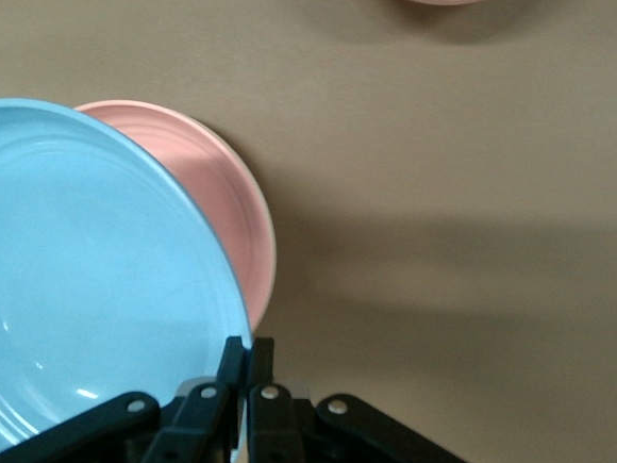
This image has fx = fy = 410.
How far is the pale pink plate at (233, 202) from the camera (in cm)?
26.2
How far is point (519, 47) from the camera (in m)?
0.247
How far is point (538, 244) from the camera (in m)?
0.263
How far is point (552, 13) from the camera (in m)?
0.242
